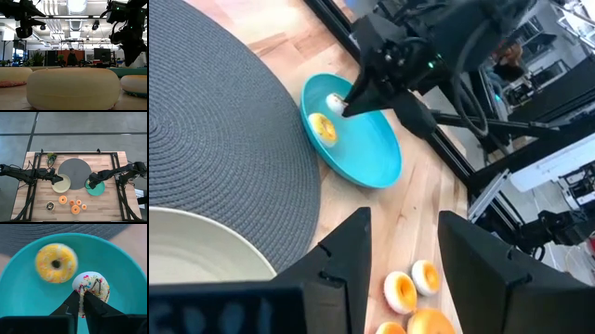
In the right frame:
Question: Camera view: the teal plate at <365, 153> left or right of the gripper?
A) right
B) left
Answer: B)

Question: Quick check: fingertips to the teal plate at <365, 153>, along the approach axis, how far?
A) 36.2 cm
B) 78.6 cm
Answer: A)

